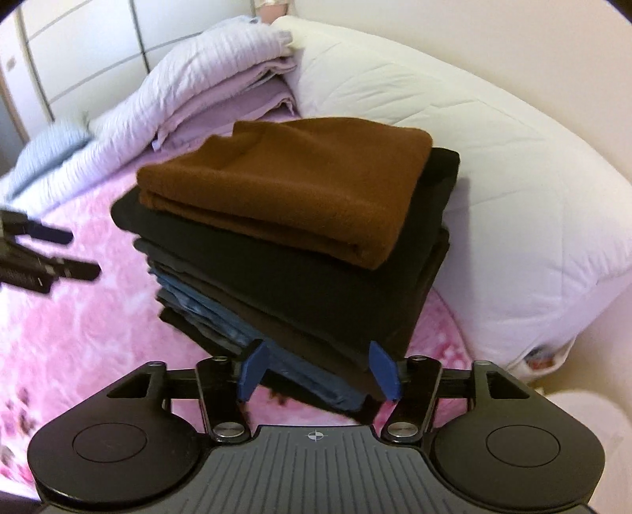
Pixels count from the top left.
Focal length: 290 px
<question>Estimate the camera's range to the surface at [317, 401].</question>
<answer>From the lens, the surface at [317, 401] is about 32.1cm away.</answer>
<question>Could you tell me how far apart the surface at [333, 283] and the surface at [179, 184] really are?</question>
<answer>In the real scene, the surface at [333, 283] and the surface at [179, 184] are separated by 15.3cm, point to point.</answer>
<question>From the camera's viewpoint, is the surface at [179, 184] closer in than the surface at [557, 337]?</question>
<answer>yes</answer>
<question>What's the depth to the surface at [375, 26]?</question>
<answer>The image puts the surface at [375, 26] at a depth of 56.7cm.</answer>
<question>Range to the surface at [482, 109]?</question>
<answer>The distance between the lens and the surface at [482, 109] is 29.7cm.</answer>
